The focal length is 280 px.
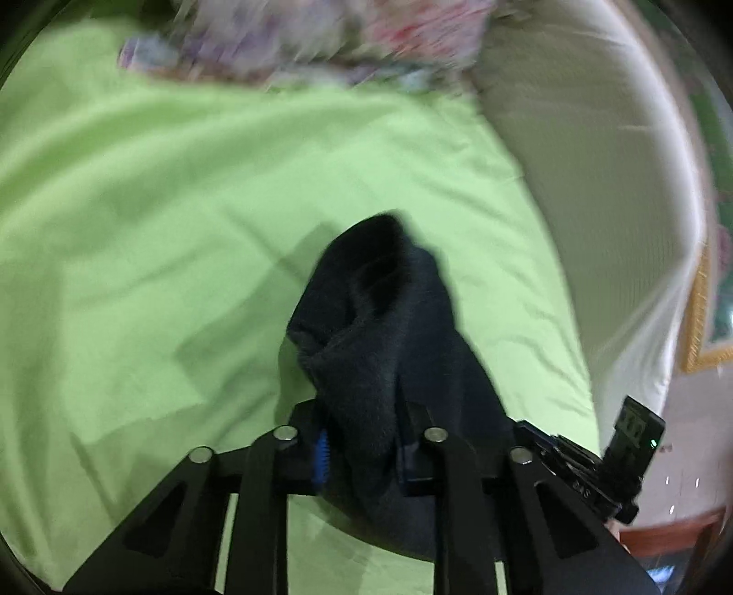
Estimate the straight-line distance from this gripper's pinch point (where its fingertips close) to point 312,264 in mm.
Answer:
82

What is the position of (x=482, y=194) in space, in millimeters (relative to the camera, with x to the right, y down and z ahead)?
(161, -150, 338)

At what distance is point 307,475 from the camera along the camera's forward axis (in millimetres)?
66

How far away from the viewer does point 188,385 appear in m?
0.12

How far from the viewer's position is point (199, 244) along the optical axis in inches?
5.07

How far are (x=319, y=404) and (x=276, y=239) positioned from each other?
0.10 metres

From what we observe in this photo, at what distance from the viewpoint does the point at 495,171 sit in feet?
1.20

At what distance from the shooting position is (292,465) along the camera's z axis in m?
0.07

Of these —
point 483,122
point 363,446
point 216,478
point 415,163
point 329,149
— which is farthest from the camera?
point 483,122

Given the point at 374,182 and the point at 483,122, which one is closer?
the point at 374,182

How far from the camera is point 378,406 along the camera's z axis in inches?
3.85

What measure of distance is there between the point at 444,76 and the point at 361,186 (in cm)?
26.0

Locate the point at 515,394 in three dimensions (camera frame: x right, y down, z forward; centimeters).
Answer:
(22.2, 13.1, 35.3)

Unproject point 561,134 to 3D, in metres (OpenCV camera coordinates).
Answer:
(0.333, -0.287, 0.320)

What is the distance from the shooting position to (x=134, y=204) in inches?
3.91

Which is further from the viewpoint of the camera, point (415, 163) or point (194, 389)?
point (415, 163)

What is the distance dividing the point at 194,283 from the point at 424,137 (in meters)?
0.27

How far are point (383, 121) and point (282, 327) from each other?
0.659ft

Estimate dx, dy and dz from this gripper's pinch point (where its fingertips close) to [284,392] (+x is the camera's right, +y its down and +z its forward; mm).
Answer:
(-44, 14, 18)

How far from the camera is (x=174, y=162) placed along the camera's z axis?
10.9 cm

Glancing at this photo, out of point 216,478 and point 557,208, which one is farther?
point 557,208

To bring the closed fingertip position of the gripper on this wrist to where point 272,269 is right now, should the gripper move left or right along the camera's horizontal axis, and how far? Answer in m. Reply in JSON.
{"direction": "left", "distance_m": 0.052}

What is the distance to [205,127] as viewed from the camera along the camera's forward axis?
0.391ft

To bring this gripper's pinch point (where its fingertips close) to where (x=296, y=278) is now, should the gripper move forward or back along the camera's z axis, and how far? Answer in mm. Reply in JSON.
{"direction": "forward", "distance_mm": 36}

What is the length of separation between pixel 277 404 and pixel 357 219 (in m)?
0.14

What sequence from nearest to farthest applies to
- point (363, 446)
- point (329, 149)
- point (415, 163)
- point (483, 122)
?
point (363, 446) → point (329, 149) → point (415, 163) → point (483, 122)

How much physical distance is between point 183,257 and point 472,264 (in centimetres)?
29.6
